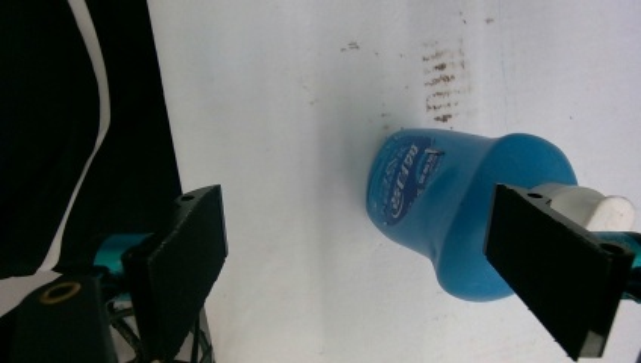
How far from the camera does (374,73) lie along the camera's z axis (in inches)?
11.35

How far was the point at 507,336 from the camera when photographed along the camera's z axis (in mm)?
335

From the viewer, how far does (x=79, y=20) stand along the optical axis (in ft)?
1.107

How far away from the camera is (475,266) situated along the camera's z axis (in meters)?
0.150

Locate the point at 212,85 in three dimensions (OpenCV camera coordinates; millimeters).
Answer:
(-91, -80, 276)

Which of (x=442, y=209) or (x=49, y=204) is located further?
(x=49, y=204)

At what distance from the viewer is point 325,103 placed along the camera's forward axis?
0.287 metres

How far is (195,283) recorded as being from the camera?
8.2 cm

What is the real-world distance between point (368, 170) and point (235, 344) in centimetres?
20.5

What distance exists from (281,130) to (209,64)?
8.1cm

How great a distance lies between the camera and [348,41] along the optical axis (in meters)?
0.282

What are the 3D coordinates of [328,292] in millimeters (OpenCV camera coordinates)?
(8, 106, 310)

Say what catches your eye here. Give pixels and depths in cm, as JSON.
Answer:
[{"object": "blue bottle", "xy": [460, 212], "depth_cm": 14.6}, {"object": "white table cover", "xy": [289, 91], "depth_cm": 28.3}]

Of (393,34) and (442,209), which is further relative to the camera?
(393,34)

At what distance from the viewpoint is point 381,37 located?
0.285 metres

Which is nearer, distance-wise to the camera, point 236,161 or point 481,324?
point 236,161

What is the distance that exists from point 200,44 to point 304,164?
0.132 meters

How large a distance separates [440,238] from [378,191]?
0.354 ft
